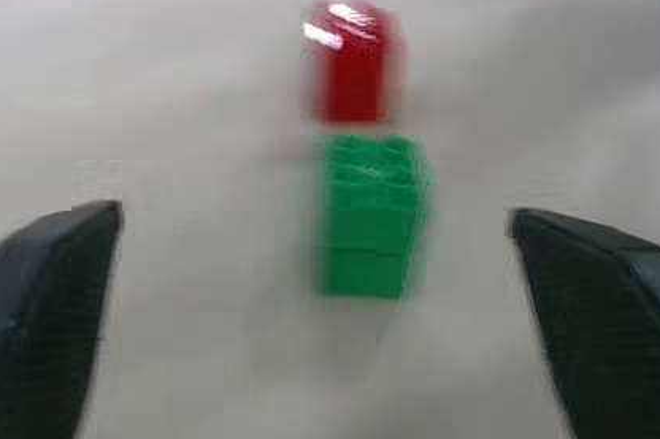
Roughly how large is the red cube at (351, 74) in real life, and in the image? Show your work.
Actual span ≈ 4.8 cm
Opposite edges: (351, 3), (351, 122)
Span in pixels = 122 - 3 = 119 px
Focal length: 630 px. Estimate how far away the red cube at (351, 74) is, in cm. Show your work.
Depth = focal length * actual span / span in pixels = 630 * 4.8 / 119 = 25.4 cm
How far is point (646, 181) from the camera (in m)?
0.227
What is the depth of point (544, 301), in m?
0.093
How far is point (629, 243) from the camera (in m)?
0.078
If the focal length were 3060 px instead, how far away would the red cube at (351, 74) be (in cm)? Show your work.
Depth = focal length * actual span / span in pixels = 3060 * 4.8 / 119 = 123.4 cm
